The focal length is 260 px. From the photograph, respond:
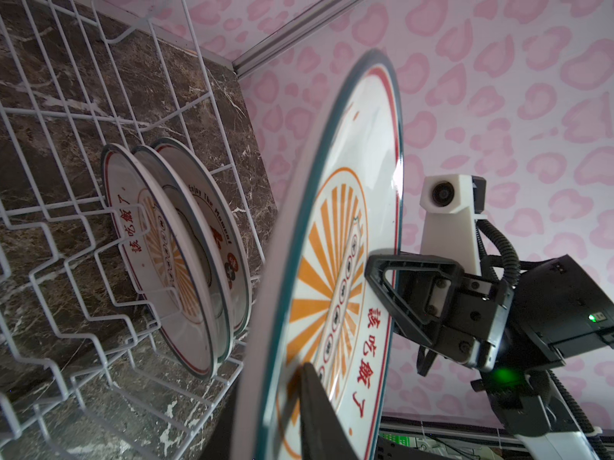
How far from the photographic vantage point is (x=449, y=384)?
0.738 m

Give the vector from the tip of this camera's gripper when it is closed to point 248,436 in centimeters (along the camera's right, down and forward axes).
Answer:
(0.0, -1.1, -4.2)

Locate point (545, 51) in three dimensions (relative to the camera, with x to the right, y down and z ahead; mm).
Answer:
(422, -299, 519)

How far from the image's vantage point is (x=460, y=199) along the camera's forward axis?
0.767 feet

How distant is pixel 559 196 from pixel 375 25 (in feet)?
1.611

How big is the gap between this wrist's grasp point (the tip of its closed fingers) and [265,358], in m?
0.047

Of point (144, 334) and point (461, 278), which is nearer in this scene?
point (461, 278)

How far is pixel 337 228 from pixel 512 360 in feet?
0.814

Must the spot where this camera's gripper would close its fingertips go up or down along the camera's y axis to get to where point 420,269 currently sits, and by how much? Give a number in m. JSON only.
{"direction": "up", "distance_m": 0.022}

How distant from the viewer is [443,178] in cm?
24.4

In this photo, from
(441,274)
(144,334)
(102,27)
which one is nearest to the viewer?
(441,274)

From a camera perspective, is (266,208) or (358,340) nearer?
(358,340)

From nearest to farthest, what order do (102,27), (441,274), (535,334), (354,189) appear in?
1. (354,189)
2. (441,274)
3. (535,334)
4. (102,27)

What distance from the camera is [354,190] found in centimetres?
14.6

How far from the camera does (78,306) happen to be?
0.229 m

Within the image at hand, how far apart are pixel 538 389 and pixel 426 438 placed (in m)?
0.633

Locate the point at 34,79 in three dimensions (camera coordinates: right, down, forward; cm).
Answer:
(-27.5, -14.2, 22.7)

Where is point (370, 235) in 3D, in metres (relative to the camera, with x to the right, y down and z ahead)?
(0.044, 0.004, 0.190)

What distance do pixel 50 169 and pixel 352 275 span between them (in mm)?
300

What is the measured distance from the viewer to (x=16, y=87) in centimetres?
21.3

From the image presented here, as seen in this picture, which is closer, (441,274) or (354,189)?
(354,189)

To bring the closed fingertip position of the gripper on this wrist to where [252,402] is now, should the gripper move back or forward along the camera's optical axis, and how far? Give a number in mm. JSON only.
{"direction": "back", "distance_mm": 41}

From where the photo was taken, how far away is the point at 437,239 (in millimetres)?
247

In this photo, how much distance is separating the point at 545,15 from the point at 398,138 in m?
0.554

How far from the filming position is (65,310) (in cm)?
21.8

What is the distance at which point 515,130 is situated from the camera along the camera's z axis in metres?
0.563
